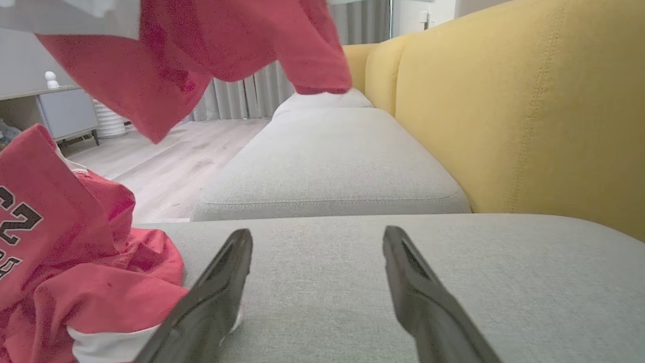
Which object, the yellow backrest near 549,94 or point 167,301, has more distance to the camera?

The yellow backrest near 549,94.

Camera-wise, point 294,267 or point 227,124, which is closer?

Point 294,267.

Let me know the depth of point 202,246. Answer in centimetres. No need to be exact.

37 cm.

